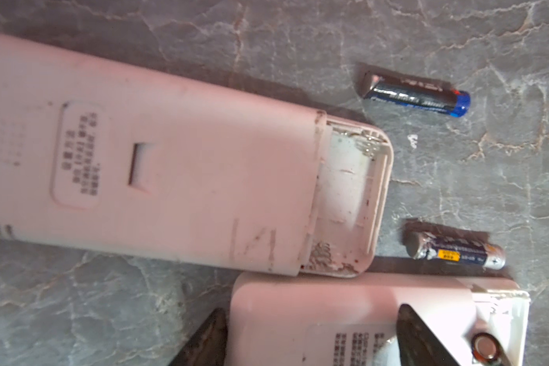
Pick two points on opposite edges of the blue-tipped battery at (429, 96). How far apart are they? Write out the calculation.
Actual span ≈ 4.3 cm
Opposite edges: (362, 83), (469, 105)
Apparent span = √((469 − 362)² + (105 − 83)²) = 109 px
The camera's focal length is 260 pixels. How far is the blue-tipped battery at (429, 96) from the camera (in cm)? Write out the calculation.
Distance from the camera = focal length × actual span / apparent span = 260 × 4.3 / 109 = 10.3 cm
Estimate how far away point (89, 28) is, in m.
0.087
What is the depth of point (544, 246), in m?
0.127
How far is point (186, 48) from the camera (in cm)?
9.2
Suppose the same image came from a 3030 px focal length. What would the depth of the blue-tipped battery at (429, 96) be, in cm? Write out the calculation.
Distance from the camera = focal length × actual span / apparent span = 3030 × 4.3 / 109 = 119.5 cm
